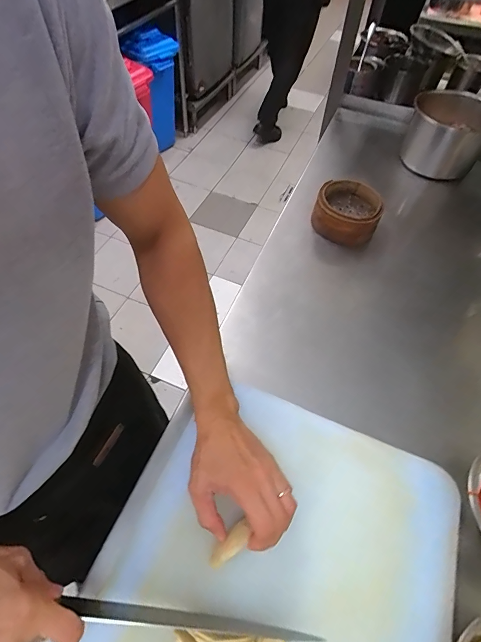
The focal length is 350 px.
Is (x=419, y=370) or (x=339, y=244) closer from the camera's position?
(x=419, y=370)

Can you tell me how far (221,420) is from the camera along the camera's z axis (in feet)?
1.27

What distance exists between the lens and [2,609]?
278 millimetres

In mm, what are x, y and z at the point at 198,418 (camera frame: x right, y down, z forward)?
(-47, 109, 388)

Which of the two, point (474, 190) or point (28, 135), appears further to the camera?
point (474, 190)

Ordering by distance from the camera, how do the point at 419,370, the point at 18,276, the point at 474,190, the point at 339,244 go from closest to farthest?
the point at 18,276 → the point at 419,370 → the point at 339,244 → the point at 474,190

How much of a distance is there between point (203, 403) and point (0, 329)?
0.21 meters

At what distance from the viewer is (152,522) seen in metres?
0.44

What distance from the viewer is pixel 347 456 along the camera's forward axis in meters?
0.44

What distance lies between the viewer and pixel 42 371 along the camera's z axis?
0.960 ft

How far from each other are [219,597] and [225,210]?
2007 mm

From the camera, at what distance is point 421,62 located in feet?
3.91

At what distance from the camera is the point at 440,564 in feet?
1.17

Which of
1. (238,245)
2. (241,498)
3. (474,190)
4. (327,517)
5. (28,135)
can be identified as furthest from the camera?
(238,245)

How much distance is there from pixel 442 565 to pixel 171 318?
0.38 m

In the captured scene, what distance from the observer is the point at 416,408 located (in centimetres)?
55.5

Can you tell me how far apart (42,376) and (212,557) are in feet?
0.82

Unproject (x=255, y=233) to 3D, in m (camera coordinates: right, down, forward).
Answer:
(0.083, -0.494, 1.968)

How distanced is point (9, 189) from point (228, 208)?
2024 millimetres

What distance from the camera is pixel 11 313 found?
0.24 metres

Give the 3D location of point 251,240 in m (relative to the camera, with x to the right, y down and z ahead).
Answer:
(0.063, -0.455, 1.958)

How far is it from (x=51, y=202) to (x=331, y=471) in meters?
0.41

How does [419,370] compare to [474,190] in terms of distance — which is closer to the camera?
[419,370]
